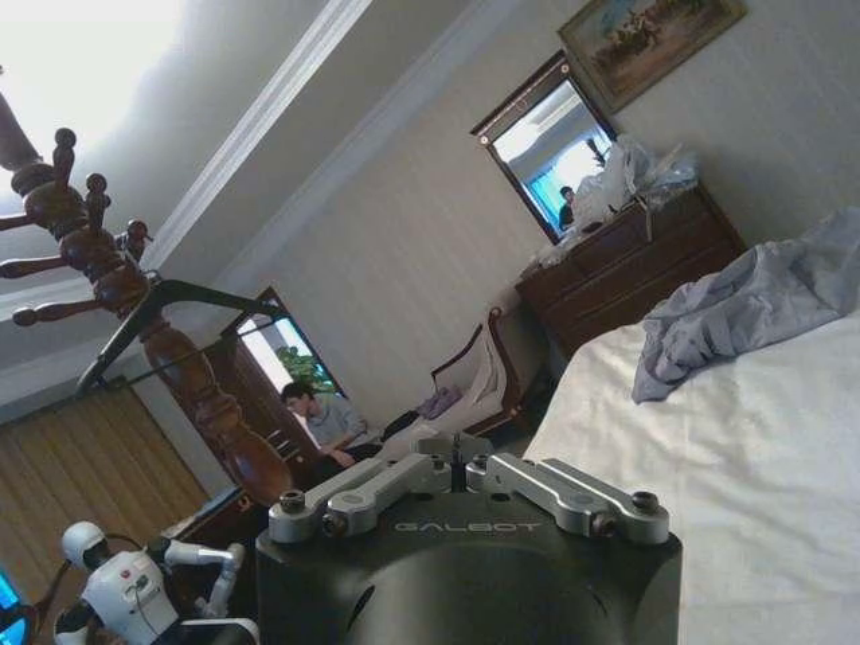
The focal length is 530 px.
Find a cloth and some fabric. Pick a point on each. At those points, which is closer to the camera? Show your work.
Cloth: pixel (339, 419), depth ≈ 397.6 cm
Fabric: pixel (747, 453), depth ≈ 68.2 cm
Comparison: 68.2 < 397.6
Closer: fabric
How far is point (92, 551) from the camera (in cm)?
225.7
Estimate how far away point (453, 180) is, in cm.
381.0
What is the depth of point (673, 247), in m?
2.848
